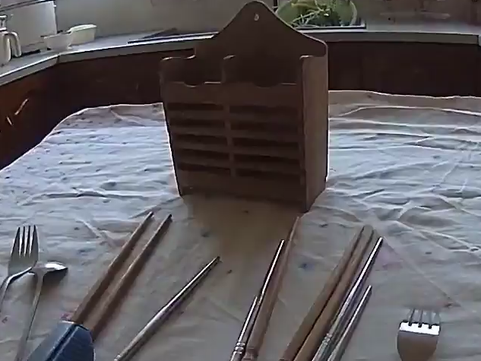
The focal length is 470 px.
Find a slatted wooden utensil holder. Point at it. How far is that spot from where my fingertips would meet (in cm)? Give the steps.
Where the fingertips would meet: pixel (291, 318), depth ≈ 12.9 cm
Slatted wooden utensil holder: pixel (248, 117), depth ≈ 40.4 cm
Forward = object depth − fingertip depth = 40.4 − 12.9 = 27.5 cm
Right of the fingertips ≈ -3.5 cm
Down from the fingertips ≈ -9.9 cm
Total distance = √(forward² + right² + down²) = √(27.5² + (-3.5)² + (-9.9)²) = 29.4 cm
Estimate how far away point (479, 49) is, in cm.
125.8
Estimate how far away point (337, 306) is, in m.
0.29
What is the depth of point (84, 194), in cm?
47.1
